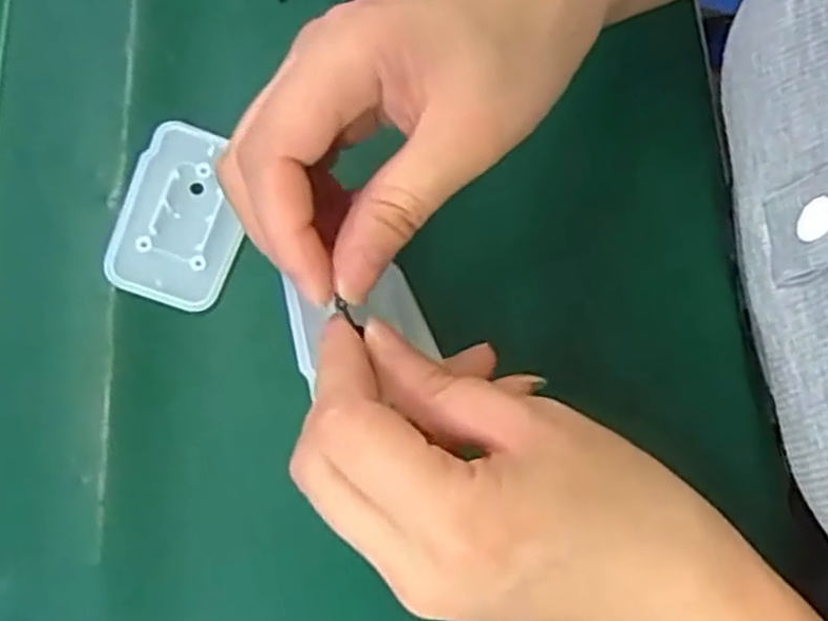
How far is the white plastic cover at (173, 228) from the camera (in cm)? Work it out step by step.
Edge pixels: (214, 134), (154, 301)
Actual size: about 6.8 cm
Apparent size = sqrt((214 - 154)^2 + (301 - 134)^2) = 177 px
Focal length: about 800 px
Depth = focal length * actual size / apparent size = 800 * 6.8 / 177 = 30.7 cm
